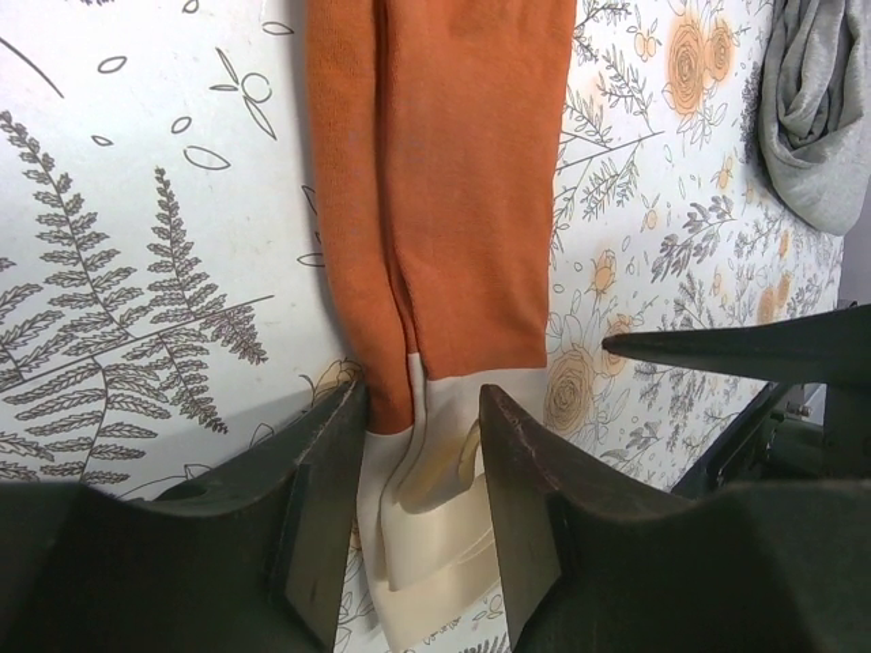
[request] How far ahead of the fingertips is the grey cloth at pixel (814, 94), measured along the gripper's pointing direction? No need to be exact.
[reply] Estimated 8 in.
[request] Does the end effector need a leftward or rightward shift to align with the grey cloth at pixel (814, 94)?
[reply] Right, judging by the image.
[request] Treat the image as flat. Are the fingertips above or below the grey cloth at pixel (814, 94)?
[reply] In the image, the fingertips are below the grey cloth at pixel (814, 94).
